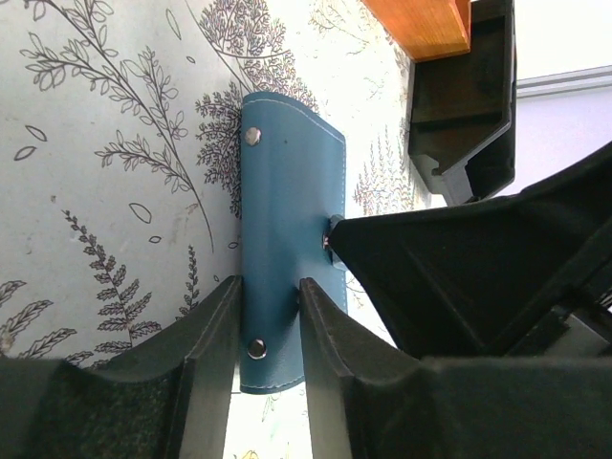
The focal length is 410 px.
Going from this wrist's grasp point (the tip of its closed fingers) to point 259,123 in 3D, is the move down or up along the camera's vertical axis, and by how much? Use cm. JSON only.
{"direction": "up", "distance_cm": 5.7}

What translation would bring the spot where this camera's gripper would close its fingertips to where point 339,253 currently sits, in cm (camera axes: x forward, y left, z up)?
(2.3, -2.7, 1.0)

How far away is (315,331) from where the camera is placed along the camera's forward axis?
101mm

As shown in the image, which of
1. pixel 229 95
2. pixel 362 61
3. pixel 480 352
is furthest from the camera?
pixel 362 61

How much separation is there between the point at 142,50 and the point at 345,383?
0.339 ft

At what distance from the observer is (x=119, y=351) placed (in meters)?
0.106

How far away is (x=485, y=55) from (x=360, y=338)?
0.344 m

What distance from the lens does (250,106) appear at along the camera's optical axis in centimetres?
14.4

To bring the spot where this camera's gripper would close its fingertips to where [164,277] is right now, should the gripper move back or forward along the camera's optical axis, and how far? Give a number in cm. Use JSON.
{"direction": "back", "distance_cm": 2.8}

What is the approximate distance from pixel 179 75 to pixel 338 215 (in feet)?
0.300

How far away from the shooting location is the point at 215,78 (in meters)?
0.141

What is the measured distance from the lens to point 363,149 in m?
0.271

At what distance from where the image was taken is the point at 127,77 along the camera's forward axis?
0.108 meters

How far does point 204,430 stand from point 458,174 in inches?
12.82

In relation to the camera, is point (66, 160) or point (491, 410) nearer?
point (491, 410)

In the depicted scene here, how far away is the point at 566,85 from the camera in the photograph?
75.8 cm

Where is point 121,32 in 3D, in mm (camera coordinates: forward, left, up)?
(106, 49, 53)

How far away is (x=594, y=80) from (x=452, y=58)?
52.7cm

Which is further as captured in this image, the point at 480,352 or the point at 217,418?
the point at 480,352

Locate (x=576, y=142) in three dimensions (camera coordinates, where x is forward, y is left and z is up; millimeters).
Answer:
(743, -466, 150)

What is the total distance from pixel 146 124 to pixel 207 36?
0.141ft

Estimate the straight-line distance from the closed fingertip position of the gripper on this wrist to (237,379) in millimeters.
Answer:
37

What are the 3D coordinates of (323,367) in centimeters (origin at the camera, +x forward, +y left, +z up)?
(8.7, -0.4, -2.9)

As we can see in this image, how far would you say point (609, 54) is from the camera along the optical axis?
69.3 cm

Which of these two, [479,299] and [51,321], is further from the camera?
[479,299]

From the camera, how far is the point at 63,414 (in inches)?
1.29

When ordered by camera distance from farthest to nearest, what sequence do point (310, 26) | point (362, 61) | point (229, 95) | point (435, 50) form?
point (435, 50) → point (362, 61) → point (310, 26) → point (229, 95)
